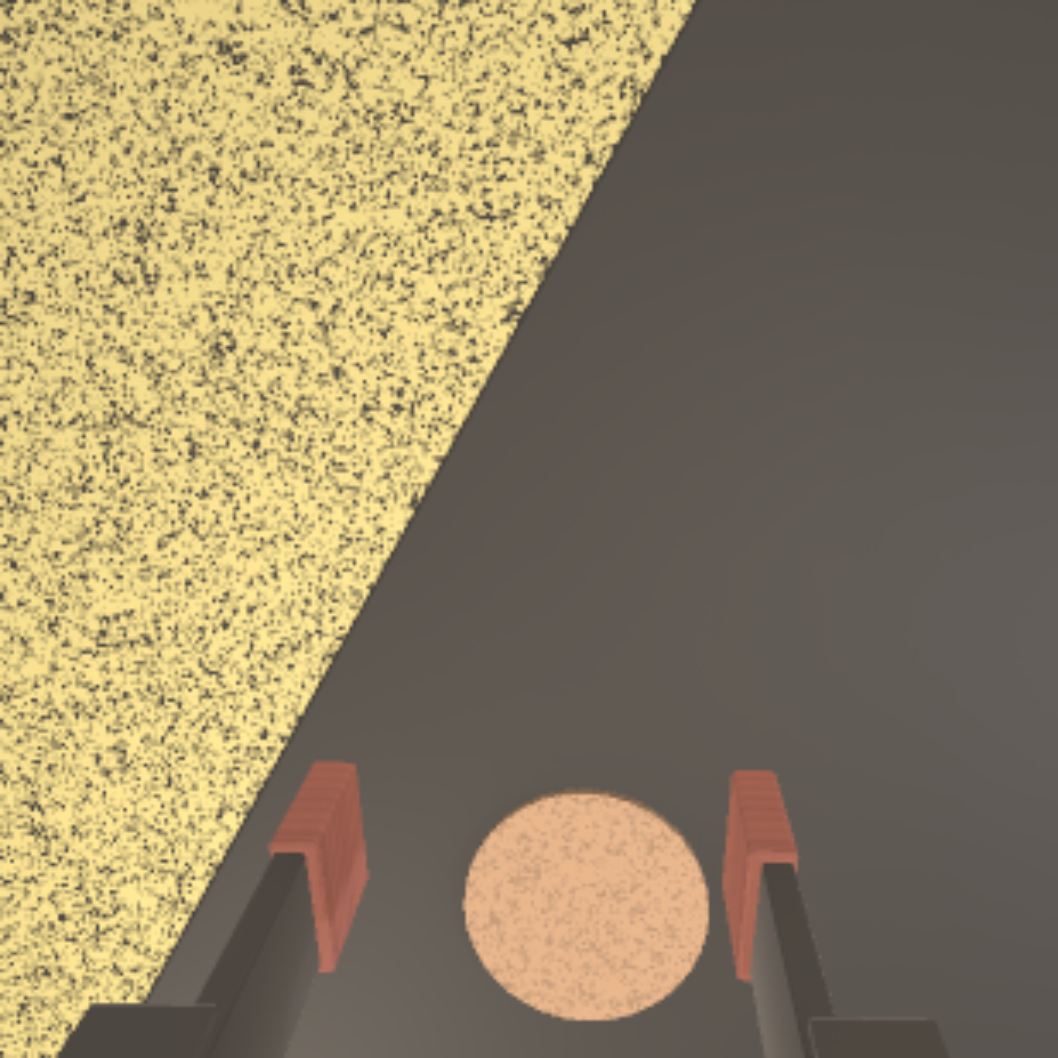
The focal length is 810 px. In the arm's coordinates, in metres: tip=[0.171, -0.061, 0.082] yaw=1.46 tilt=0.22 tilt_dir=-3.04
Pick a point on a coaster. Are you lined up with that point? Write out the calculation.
Coaster: at (587, 905)
Where the gripper would land: (600, 602)
Error right in the picture ≈ -0.002 m
Error up in the picture ≈ -0.119 m
Picture right, in the arm's axes = (cos(yaw), sin(yaw)) = (cos(1.46), sin(1.46)) = (0.111, 0.994)
Picture up, in the arm's axes = (-sin(yaw), cos(yaw)) = (-0.994, 0.111)
Move = error right × picture right + error up × picture up = -0.002 × (0.111, 0.994) + (-0.119) × (-0.994, 0.111) = (0.118, -0.015) m
Target = tip + move = (0.171, -0.061) + (0.118, -0.015) = (0.289, -0.076) m
Length of the move = √(0.118² + (-0.015)²) = 0.119 m
Lined up (within 0.02 m)? 0.119 ≥ 0.02, so no
